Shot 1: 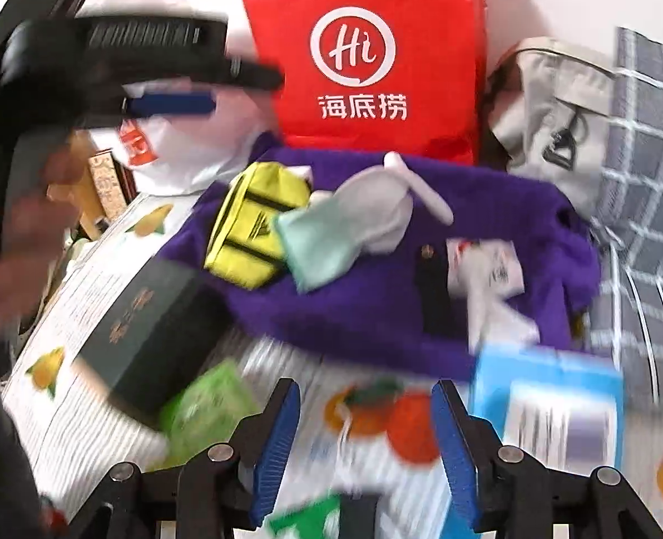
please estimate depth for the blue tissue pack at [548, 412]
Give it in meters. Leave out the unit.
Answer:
0.130
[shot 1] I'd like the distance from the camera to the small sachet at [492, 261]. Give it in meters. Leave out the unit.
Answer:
0.255
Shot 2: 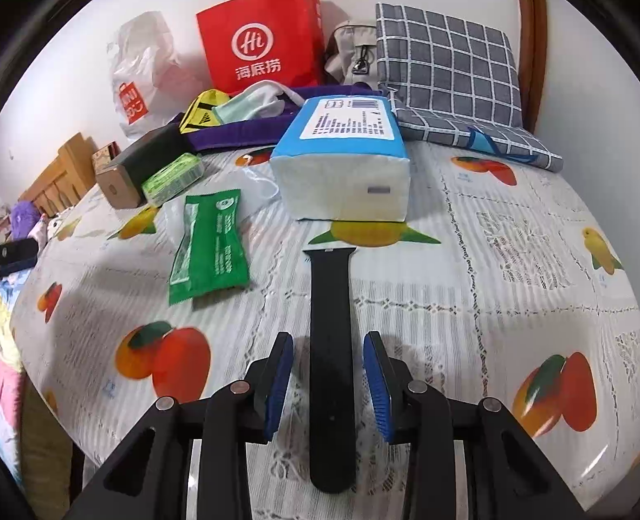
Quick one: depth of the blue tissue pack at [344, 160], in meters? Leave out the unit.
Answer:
0.147
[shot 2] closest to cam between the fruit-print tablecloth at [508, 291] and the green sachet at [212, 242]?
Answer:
fruit-print tablecloth
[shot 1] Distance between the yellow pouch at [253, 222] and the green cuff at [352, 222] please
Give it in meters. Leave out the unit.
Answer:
0.093
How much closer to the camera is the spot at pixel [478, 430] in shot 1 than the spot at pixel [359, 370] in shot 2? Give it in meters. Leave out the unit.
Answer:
0.037
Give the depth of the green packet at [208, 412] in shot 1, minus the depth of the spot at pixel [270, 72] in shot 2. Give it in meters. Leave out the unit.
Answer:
-0.190
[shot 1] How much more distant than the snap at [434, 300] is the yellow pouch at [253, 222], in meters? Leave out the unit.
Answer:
0.052
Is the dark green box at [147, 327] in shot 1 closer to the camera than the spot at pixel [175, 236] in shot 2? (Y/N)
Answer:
N
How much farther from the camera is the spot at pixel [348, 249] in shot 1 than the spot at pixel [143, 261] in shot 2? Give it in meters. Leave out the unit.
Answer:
0.098
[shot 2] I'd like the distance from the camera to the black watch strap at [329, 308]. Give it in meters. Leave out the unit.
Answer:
0.135
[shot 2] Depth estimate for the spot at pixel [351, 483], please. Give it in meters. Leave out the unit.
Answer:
0.077
